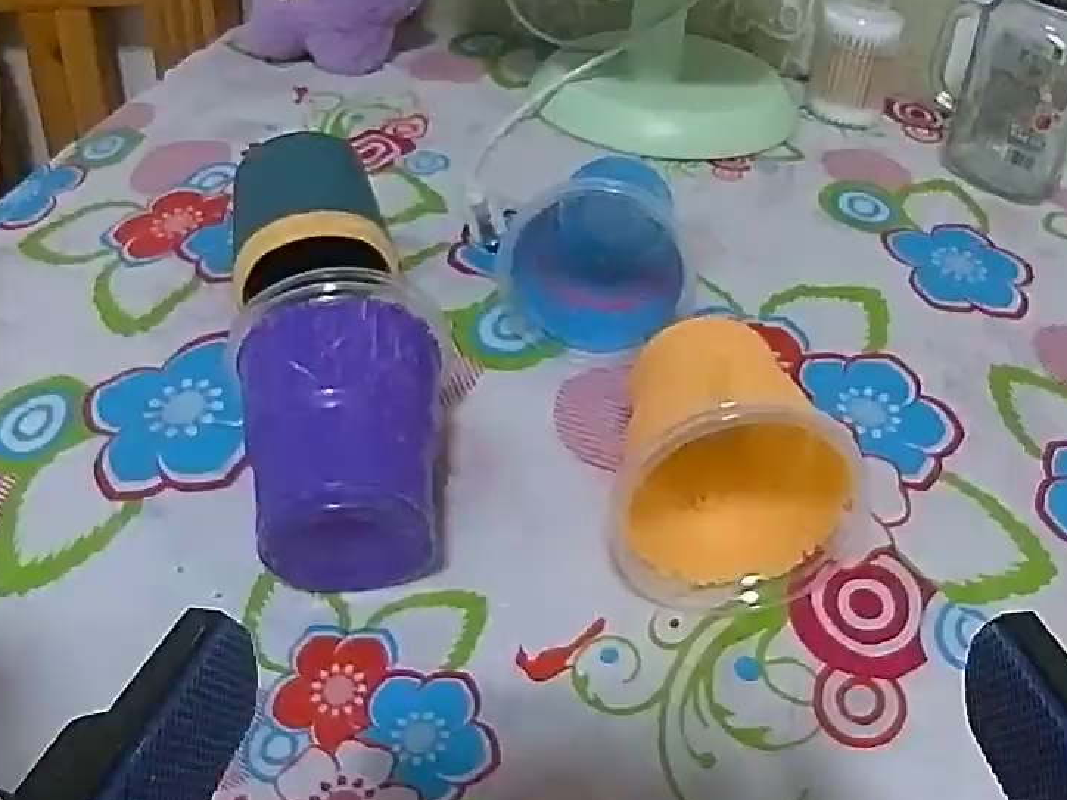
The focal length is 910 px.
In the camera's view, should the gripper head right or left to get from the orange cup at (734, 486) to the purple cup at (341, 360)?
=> Left.
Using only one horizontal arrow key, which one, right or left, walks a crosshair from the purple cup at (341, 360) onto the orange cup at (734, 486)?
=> Right.
